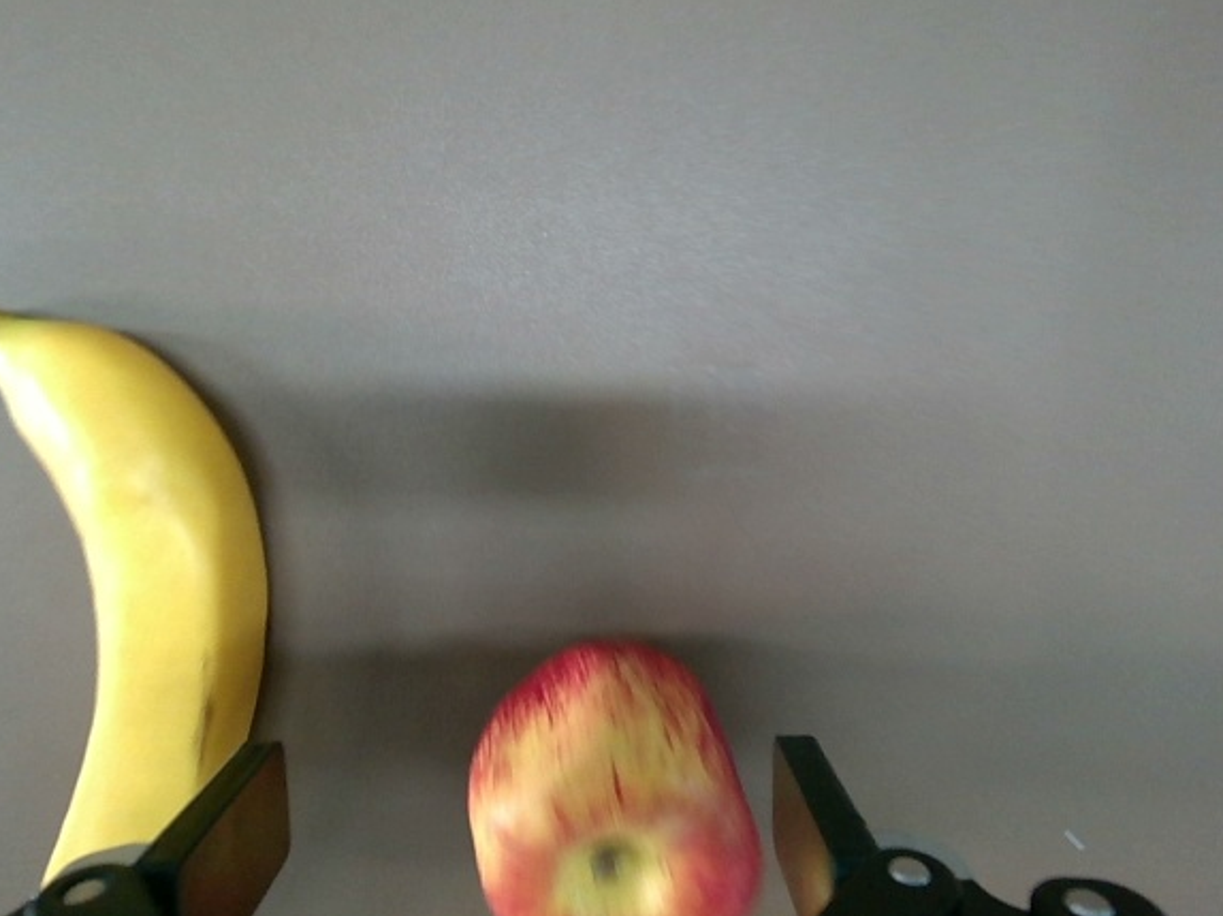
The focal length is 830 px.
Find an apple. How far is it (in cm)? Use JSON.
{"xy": [613, 810], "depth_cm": 18.0}
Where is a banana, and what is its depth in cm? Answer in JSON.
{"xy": [154, 583], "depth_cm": 20.2}
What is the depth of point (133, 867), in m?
0.11
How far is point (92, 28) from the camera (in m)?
0.22
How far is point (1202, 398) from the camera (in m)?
0.22
